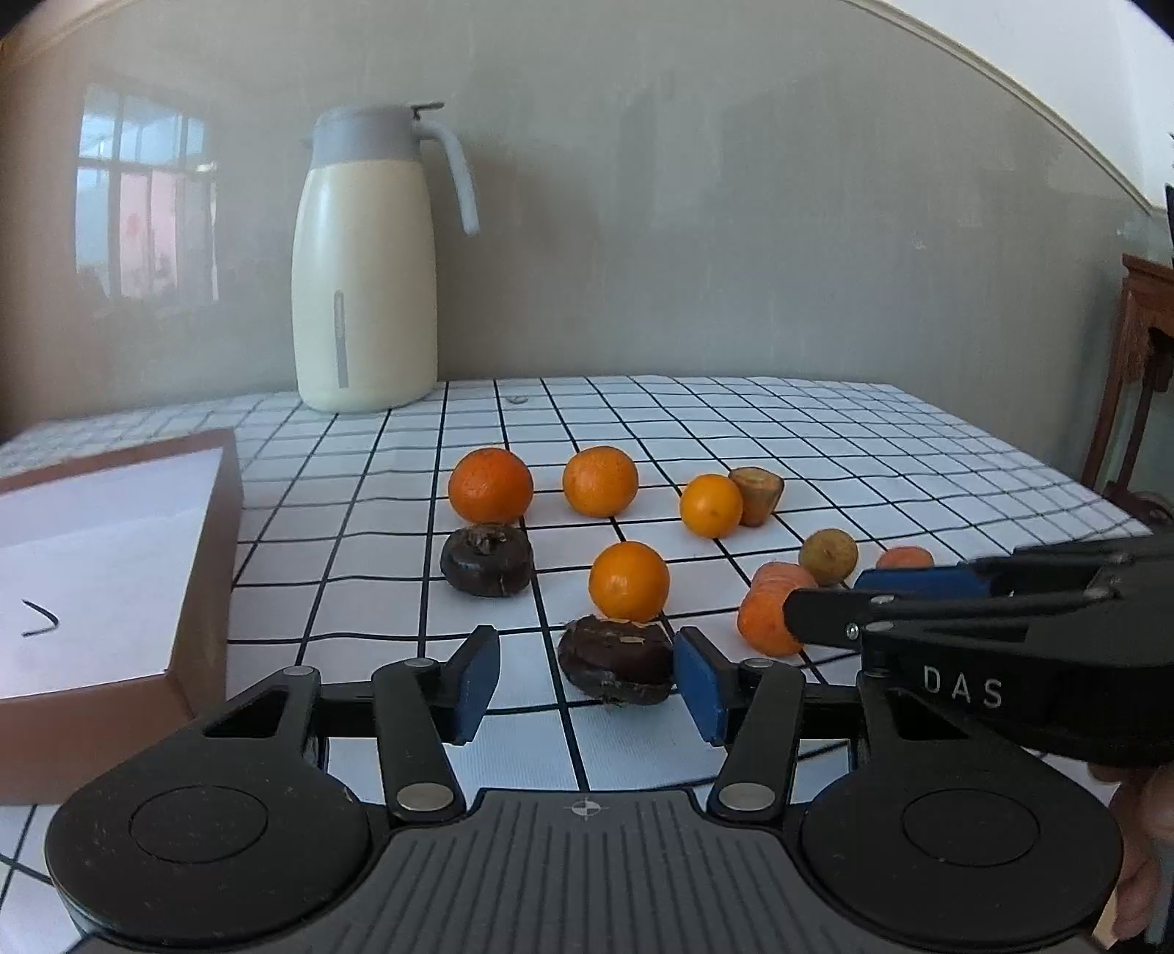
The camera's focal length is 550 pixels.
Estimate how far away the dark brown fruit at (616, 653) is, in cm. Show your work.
Physical size ~ 2.2 cm
Edges: (610, 701), (620, 623)
Size in the image = sqrt((620 - 610)**2 + (701 - 623)**2) = 79 px
Distance from the camera = focal length * physical size / size in the image = 550 * 2.2 / 79 = 15.3 cm
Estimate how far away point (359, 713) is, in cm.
8.9
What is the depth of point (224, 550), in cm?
21.1
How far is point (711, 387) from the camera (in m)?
0.558
